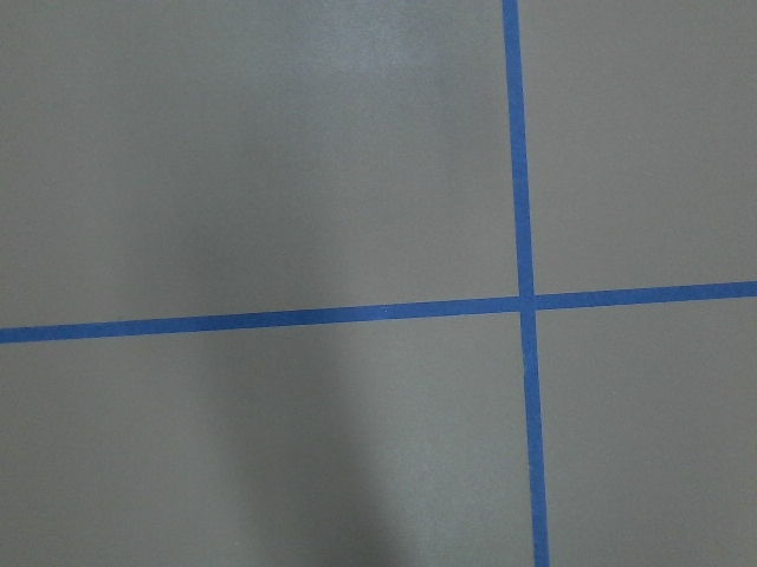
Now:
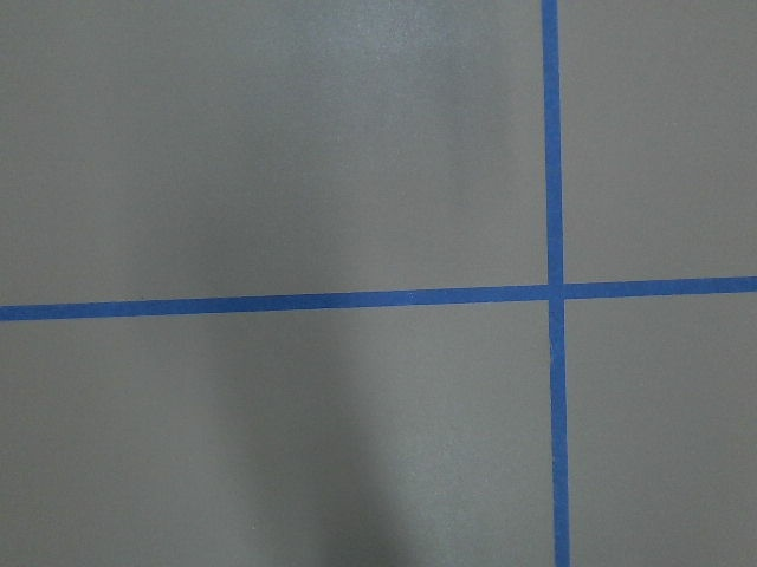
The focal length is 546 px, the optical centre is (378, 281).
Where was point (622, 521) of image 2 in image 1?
[601, 527]
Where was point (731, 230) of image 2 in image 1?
[697, 238]
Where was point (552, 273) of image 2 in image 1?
[523, 285]
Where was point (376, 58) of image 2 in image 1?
[346, 81]
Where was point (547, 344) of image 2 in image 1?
[520, 354]
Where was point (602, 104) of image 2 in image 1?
[566, 119]
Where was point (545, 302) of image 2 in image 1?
[517, 314]
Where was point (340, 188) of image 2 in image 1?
[314, 208]
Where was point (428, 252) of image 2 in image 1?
[402, 267]
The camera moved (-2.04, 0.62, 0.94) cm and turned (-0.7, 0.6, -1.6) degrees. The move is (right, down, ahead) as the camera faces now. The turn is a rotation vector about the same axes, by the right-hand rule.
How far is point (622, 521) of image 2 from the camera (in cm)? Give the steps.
In image 1: (601, 527)
Lens distortion: small
With the camera's turn undone = (601, 527) rotated by (0.7, -0.6, 1.6) degrees = (586, 524)
Parallax in x = 586 − 622 = -36 px
Pixels from centre = 586 − 378 = 208 px
Depth = (focal length × move right − pixels from centre × move ahead) ÷ parallax = (546 × (-2.04) − 208 × 0.94) ÷ (-36) = (-1113.84 − 195.52) ÷ (-36) = -1309.36 ÷ (-36) = 36.4 cm
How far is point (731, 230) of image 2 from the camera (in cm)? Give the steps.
In image 1: (697, 238)
Lens distortion: small
With the camera's turn undone = (697, 238) rotated by (0.7, -0.6, 1.6) degrees = (691, 240)
Parallax in x = 691 − 731 = -40 px
Pixels from centre = 691 − 378 = 313 px
Depth = (focal length × move right − pixels from centre × move ahead) ÷ parallax = (546 × (-2.04) − 313 × 0.94) ÷ (-40) = (-1113.84 − 294.22) ÷ (-40) = -1408.06 ÷ (-40) = 35.2 cm
